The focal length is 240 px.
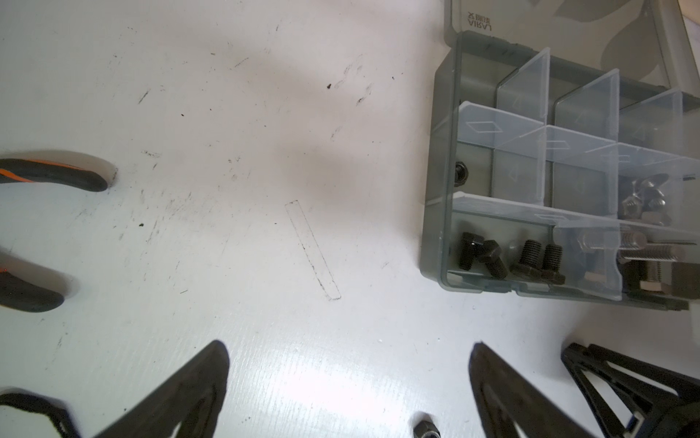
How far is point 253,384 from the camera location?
198mm

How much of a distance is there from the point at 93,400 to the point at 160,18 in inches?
11.27

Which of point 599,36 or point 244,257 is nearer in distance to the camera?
point 244,257

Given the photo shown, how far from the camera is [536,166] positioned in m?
0.20

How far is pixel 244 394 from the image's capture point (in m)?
0.20

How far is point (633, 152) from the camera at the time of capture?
218 millimetres

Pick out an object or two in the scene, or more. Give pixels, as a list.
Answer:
- organizer case (431, 227)

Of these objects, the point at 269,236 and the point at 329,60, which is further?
the point at 329,60

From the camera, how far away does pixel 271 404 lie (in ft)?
0.66

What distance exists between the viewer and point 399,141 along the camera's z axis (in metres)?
0.24

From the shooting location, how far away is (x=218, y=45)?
8.42 inches

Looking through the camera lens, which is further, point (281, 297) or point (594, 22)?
point (594, 22)

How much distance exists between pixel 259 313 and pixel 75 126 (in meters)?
0.20

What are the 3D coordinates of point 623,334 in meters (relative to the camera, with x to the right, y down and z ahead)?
(0.297, 0.118, 0.263)

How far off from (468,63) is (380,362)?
0.897ft

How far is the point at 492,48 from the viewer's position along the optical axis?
8.45 inches

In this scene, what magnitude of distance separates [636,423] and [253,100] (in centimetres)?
41.9

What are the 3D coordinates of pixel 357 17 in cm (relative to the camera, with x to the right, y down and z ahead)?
(0.8, -18.5, 24.0)
